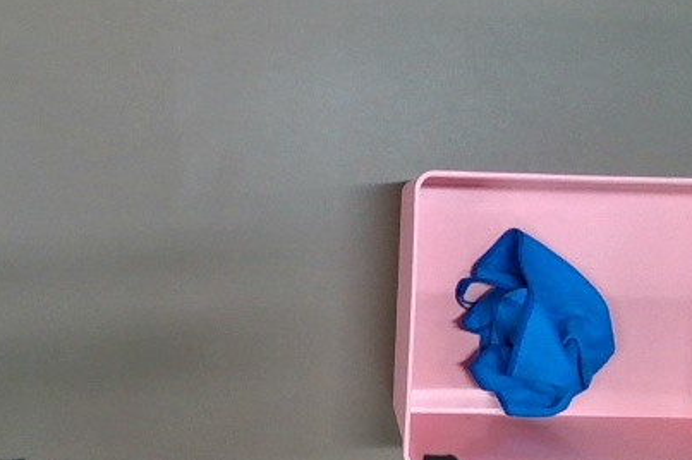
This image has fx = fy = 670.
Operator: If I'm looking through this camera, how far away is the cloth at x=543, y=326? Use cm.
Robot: 57.5 cm
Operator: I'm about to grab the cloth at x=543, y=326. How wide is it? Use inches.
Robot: 5.6 in
